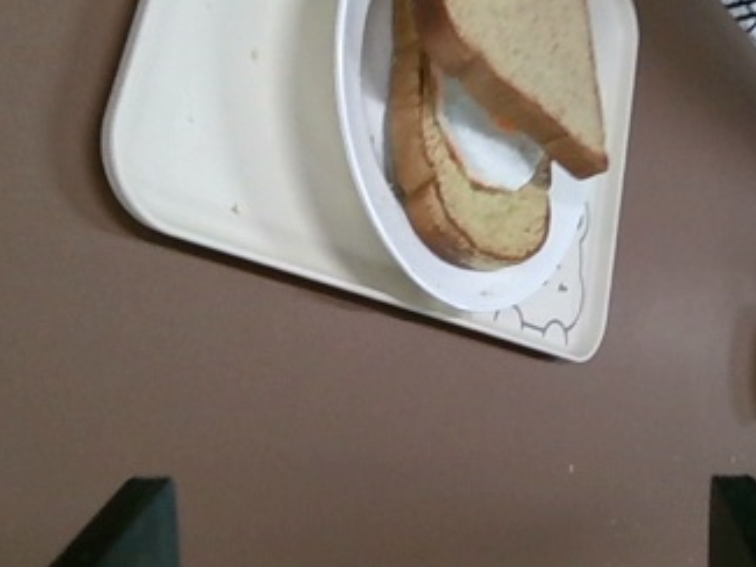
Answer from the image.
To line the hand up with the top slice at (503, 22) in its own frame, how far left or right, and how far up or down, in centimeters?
It's 1.0 cm right and 10.1 cm up.
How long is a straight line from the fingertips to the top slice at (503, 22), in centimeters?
I'd put it at 28.3 cm.
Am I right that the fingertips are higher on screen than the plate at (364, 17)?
No.
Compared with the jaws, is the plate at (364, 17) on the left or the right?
Left, that's it.
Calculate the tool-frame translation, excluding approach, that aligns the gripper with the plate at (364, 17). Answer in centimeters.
You'd move 5.4 cm left and 10.3 cm up.
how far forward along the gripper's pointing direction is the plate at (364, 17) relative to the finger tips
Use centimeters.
Roughly 26.1 cm.
